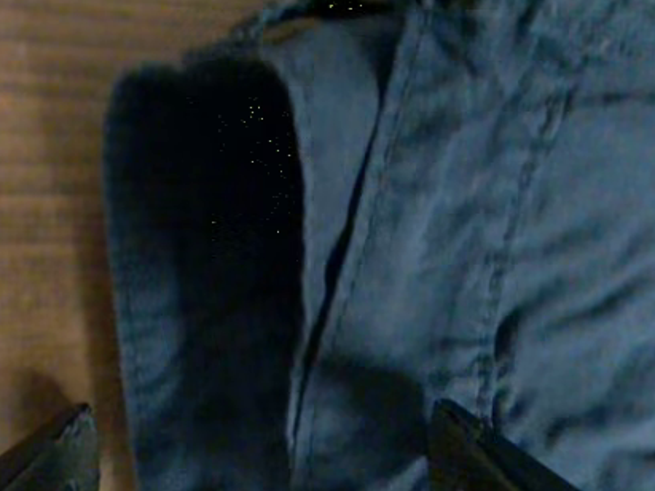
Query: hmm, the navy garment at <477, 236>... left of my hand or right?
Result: right
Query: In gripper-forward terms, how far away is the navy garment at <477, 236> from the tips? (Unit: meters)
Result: 0.017 meters
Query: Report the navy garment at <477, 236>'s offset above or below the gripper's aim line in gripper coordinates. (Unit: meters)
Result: 0.031 meters up
